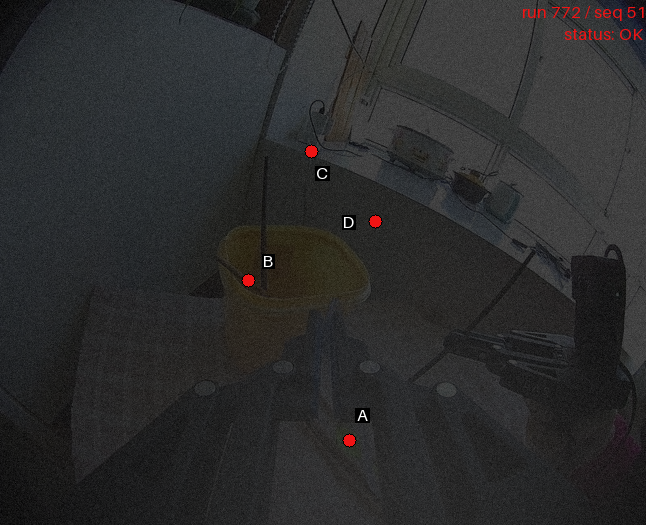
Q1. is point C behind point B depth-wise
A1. Yes

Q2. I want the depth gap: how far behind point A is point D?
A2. by 25.4 centimeters

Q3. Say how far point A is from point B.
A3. Roughly 20.6 centimeters in a straight line.

